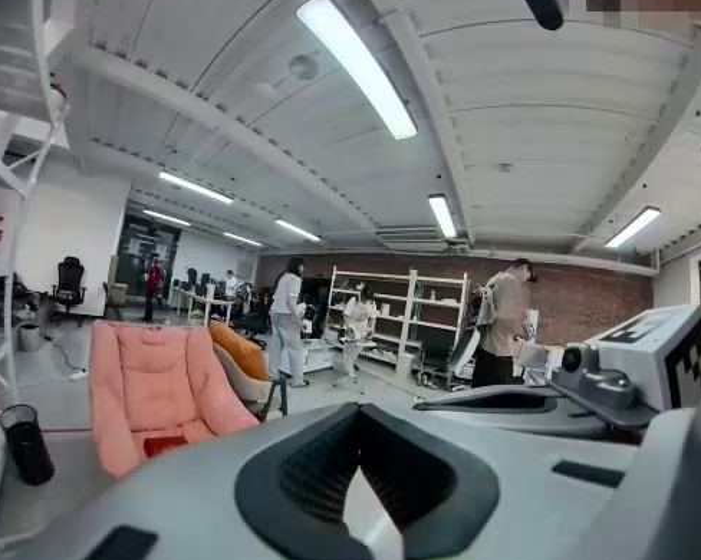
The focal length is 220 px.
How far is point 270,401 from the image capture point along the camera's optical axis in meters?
1.09

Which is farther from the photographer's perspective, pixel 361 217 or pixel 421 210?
pixel 361 217

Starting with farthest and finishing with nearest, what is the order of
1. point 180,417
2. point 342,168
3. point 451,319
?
point 451,319, point 342,168, point 180,417

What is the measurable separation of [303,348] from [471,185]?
10.426ft

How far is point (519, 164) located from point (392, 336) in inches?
141.67

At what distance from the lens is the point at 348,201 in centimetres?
379.9

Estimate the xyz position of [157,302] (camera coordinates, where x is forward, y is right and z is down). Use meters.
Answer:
(4.473, -4.898, 0.450)

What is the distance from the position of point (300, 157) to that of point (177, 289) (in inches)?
180.98

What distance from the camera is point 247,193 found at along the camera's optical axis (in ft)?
12.80

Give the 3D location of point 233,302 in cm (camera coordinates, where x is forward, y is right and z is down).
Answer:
(442.3, -255.7, 45.0)

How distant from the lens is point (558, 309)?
307.8 cm

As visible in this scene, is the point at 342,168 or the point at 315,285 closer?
the point at 342,168

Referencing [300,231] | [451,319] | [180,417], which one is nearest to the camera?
[180,417]

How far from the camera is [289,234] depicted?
559.6cm

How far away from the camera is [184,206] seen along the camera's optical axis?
4.71 metres

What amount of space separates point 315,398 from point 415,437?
8.557 feet

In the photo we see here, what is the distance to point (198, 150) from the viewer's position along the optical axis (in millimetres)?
2296

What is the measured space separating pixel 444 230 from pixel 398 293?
179.8 cm

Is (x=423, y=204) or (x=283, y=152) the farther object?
(x=423, y=204)

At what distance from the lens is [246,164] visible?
291.9cm

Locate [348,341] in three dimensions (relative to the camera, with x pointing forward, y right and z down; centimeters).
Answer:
(323.7, -3.6, 93.6)

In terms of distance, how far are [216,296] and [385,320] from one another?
3.71 metres

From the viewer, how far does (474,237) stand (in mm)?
3906
